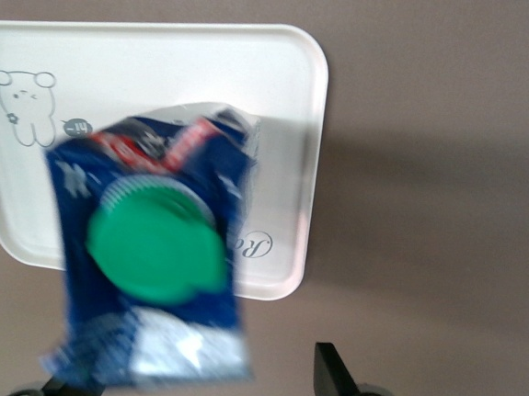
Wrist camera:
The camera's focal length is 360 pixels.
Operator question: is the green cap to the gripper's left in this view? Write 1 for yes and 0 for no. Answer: 1
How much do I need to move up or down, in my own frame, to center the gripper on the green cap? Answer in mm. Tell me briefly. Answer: Offset is 59 millimetres up.
